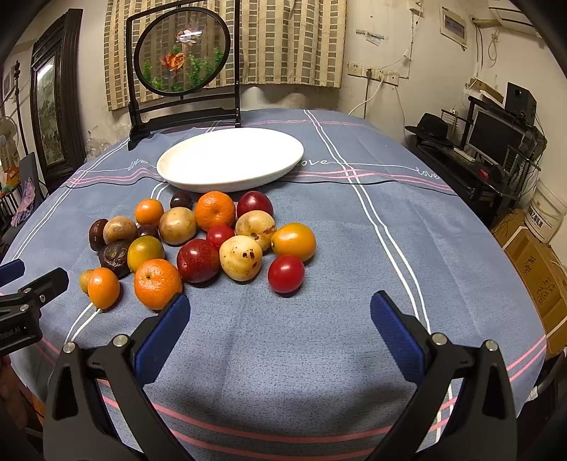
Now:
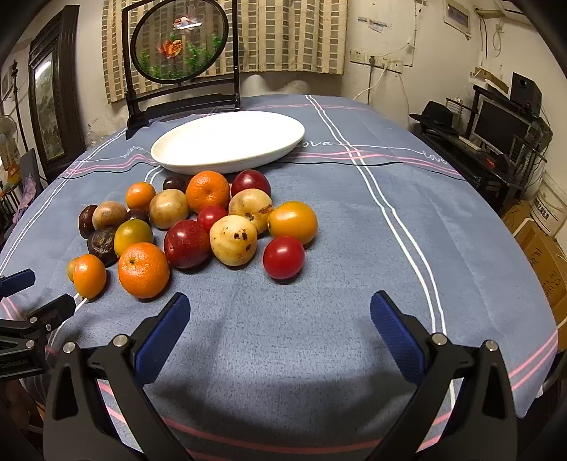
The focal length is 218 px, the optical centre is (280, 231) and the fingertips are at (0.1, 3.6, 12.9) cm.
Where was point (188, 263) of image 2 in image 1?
[200, 278]
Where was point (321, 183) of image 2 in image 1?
[319, 203]
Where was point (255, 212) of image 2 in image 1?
[260, 232]
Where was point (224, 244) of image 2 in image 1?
[234, 262]
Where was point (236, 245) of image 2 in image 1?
[244, 263]
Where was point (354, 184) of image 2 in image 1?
[350, 204]
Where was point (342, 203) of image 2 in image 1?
[338, 222]
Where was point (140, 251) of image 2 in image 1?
[156, 267]
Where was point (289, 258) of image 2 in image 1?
[291, 274]
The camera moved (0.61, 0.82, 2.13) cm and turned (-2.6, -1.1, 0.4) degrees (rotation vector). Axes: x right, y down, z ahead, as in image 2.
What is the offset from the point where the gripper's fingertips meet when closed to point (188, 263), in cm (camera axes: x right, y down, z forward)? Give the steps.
Same point in image 1: (200, 278)
Lens distortion: small
Without the rotation = (200, 278) rotated by (2.6, 1.1, -0.4) degrees = (206, 268)
Parallax in x = 206 - 188 = 18 px
Pixels from centre = 206 - 280 = -74 px
Depth = (focal length * move right - pixels from centre * move ahead) / parallax = (218 * 0.61 - (-74) * 2.13) / 18 = (132.98 - (-157.62)) / 18 = 290.6 / 18 = 16.1 cm
Right of the camera ~ -7.4 cm
Down from the camera ~ 2.5 cm
Offset = (right, down, depth) - fingertips = (-7.4, 2.5, 16.1) - (0.1, 3.6, 12.9) = (-7.5, -1.1, 3.2) cm
Would closing now pinch that exact spot? no
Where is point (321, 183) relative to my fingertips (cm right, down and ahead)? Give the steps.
Same point in image 1: (319, 203)
Lens distortion: small
Without the rotation = (319, 203) rotated by (2.6, 1.1, -0.4) degrees = (323, 192)
Parallax in y = 192 - 183 = 9 px, too small to triangulate
Depth by eye ~ 25.7 cm
Right of the camera ~ 5.0 cm
Down from the camera ~ -5.8 cm
Offset = (right, down, depth) - fingertips = (5.0, -5.8, 25.7) - (0.1, 3.6, 12.9) = (4.9, -9.4, 12.8) cm
Would closing now pinch that exact spot? no
